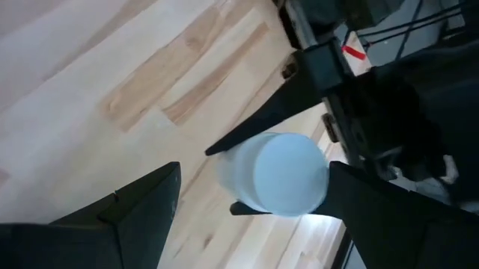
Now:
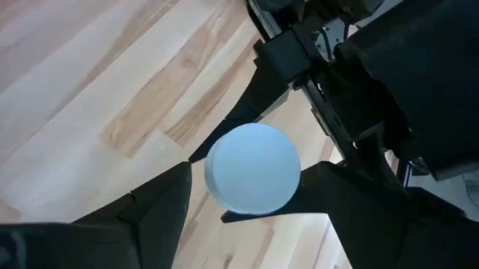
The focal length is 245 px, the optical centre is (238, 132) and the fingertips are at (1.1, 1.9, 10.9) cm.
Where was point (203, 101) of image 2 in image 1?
[203, 83]
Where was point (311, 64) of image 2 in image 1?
[343, 80]
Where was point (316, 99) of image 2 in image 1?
[335, 109]
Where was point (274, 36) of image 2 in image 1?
[309, 47]
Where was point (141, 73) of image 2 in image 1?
[145, 46]
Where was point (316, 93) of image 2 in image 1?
[336, 104]
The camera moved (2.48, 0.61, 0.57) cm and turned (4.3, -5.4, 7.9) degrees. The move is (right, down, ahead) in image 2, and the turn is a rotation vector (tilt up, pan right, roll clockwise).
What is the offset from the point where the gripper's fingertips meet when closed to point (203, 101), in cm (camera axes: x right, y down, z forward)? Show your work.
Match in image 1: (203, 83)
Lens distortion: small
Without the rotation = (203, 83) rotated by (-4.3, 5.4, -7.9) degrees = (222, 106)
Disparity in x = 222 - 203 = 19 px
Pixels from centre = 222 - 238 = -16 px
Depth = (focal length * move right - pixels from centre * move ahead) / disparity = (245 * 2.48 - (-16) * 0.57) / 19 = (607.6 - (-9.12)) / 19 = 616.72 / 19 = 32.5 cm
Right of the camera = (x - centre x) * depth / focal length = (203 - 238) * 32.5 / 245 = -4.6 cm
Down from the camera = (y - centre y) * depth / focal length = (101 - 132) * 32.5 / 245 = -4.1 cm
Offset = (right, down, depth) - fingertips = (-4.6, -4.1, 32.5) - (1.1, 1.9, 10.9) = (-5.7, -6.0, 21.6) cm
If I closed now, would that point be between the fingertips? no
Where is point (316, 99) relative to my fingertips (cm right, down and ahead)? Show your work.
Match in image 1: (335, 109)
Lens distortion: small
Without the rotation = (335, 109) rotated by (-4.3, 5.4, -7.9) degrees = (359, 112)
Disparity in x = 359 - 316 = 43 px
Pixels from centre = 359 - 238 = 121 px
Depth = (focal length * move right - pixels from centre * move ahead) / disparity = (245 * 2.48 - 121 * 0.57) / 43 = (607.6 - 68.97) / 43 = 538.63 / 43 = 12.5 cm
Right of the camera = (x - centre x) * depth / focal length = (316 - 238) * 12.5 / 245 = 4.0 cm
Down from the camera = (y - centre y) * depth / focal length = (99 - 132) * 12.5 / 245 = -1.7 cm
Offset = (right, down, depth) - fingertips = (4.0, -1.7, 12.5) - (1.1, 1.9, 10.9) = (2.9, -3.6, 1.6) cm
If I closed now, would that point be between the fingertips? no
